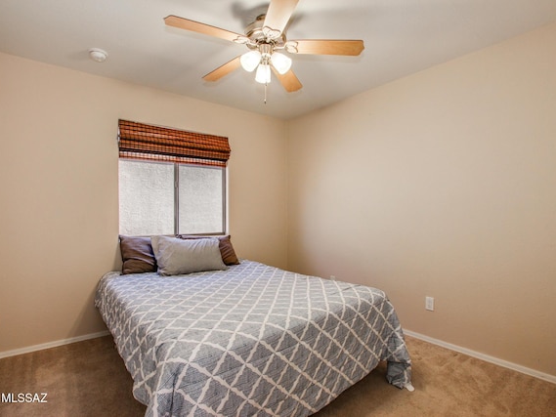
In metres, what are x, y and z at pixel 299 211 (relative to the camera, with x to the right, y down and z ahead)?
(0.28, 0.04, 3.94)

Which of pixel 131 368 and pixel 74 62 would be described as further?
pixel 74 62

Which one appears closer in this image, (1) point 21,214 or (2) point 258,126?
(1) point 21,214

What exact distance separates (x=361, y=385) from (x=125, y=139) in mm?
2825

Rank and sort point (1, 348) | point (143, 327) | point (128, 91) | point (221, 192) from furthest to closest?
point (221, 192), point (128, 91), point (1, 348), point (143, 327)

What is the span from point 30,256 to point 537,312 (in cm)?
384

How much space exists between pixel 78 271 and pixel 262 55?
2.37m

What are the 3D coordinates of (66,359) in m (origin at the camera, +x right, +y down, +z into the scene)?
(-1.62, 1.16, 2.32)

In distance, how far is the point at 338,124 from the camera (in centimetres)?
343

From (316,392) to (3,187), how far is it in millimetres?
2703

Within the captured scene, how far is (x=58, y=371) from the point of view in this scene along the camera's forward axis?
84.6 inches

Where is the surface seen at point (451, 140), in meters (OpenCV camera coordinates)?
(1.44, -0.57, 2.54)

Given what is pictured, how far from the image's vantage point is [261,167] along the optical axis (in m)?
3.90

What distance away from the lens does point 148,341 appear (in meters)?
1.42

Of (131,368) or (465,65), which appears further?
(465,65)

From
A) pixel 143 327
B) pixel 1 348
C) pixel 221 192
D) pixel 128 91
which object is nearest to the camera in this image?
pixel 143 327

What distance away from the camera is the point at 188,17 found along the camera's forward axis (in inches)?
77.1

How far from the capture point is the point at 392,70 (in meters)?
2.70

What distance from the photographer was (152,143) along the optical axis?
3.03 meters

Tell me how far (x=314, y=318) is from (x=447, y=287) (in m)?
1.56

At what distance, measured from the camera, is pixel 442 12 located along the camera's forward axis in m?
1.92

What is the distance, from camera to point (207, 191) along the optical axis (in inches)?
139

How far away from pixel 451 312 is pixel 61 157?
355 centimetres
